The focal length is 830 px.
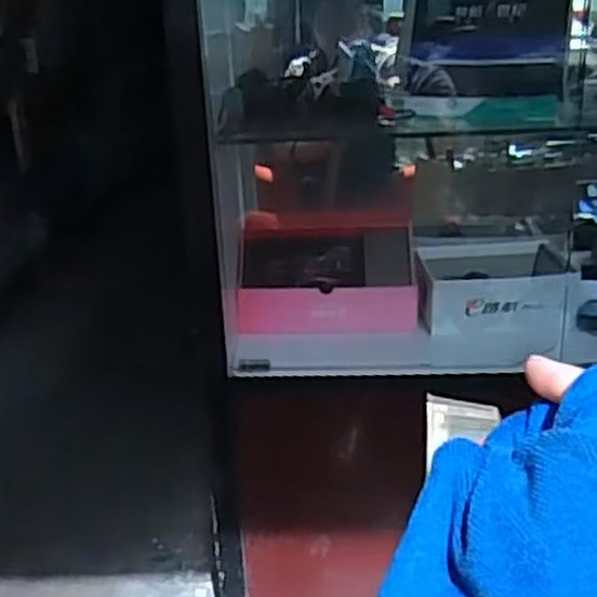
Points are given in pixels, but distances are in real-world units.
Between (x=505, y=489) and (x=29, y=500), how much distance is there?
166.9 centimetres

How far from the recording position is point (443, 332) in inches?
45.85

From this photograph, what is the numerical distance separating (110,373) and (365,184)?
913mm

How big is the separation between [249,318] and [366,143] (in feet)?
4.431

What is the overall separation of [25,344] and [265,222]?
83.8 centimetres

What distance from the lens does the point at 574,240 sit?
50.44 inches

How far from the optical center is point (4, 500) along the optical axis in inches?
67.83

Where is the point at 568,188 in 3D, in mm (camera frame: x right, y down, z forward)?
(622, -253, 1922)

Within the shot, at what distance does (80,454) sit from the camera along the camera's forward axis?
6.399 feet

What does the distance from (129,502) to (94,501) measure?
78 millimetres

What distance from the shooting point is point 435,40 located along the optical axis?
2655 millimetres

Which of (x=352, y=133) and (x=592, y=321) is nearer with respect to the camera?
(x=592, y=321)

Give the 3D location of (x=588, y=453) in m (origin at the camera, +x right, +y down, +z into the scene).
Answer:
(0.084, 0.045, 0.236)

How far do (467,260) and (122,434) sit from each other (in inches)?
43.93

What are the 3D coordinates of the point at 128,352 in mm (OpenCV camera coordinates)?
(-457, 145, 2245)

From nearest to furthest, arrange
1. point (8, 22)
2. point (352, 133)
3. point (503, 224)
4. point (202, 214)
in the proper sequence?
1. point (202, 214)
2. point (503, 224)
3. point (352, 133)
4. point (8, 22)

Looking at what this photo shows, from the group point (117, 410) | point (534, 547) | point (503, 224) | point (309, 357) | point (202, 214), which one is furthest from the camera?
point (117, 410)

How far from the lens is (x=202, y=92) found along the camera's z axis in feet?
3.224

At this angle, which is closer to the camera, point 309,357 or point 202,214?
point 202,214

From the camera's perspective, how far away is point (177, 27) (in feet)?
3.132

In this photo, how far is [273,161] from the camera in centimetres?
241.9

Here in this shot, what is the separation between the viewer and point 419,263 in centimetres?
120.1

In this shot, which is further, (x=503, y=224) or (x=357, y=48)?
(x=357, y=48)
